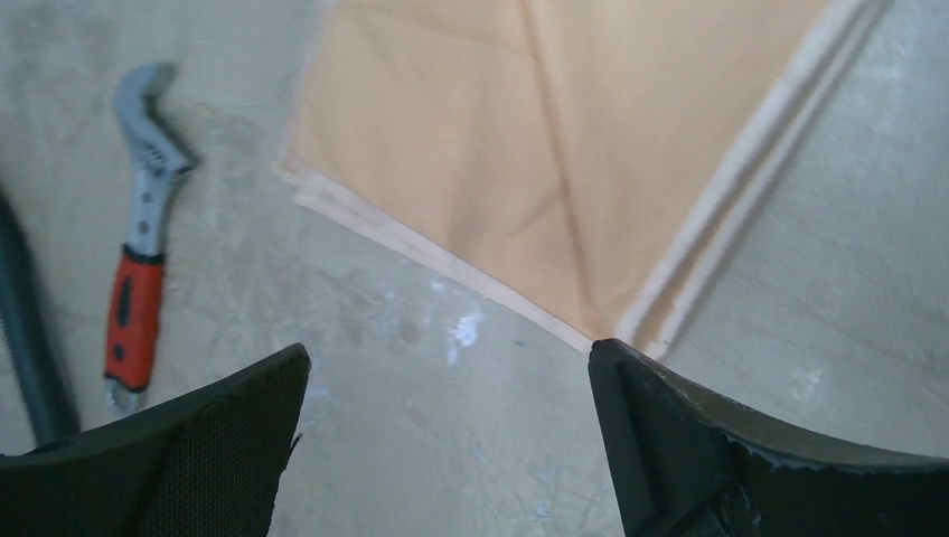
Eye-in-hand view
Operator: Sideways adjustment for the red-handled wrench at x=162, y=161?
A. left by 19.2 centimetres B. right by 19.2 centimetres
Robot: A
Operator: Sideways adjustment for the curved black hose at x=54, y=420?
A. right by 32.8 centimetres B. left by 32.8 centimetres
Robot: B
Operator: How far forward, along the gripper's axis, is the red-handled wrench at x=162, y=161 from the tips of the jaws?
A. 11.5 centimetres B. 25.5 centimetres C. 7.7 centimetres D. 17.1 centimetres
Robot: D
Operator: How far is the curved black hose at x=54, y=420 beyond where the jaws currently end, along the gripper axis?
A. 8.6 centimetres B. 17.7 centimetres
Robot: A
